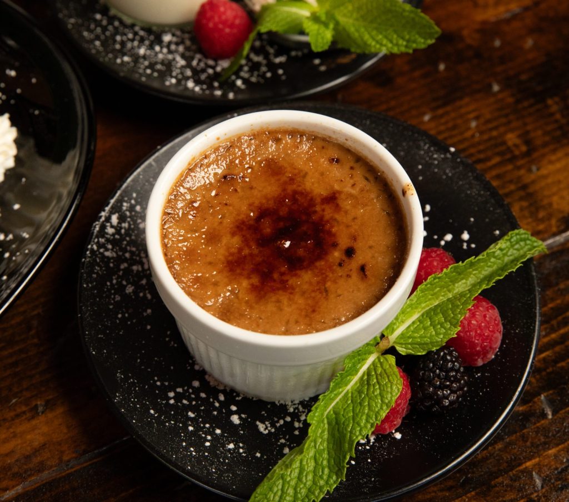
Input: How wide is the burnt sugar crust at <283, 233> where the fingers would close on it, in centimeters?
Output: Something like 8.1 cm.
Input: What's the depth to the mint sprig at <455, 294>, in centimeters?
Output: 34.4 cm, roughly.
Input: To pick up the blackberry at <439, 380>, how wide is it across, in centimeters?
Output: Maybe 1.9 cm.
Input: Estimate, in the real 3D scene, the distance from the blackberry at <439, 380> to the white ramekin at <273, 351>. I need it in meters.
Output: Estimated: 0.059 m.
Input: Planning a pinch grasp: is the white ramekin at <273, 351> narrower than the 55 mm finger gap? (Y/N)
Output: N
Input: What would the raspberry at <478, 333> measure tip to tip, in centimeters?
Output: Somewhere around 2.3 cm.
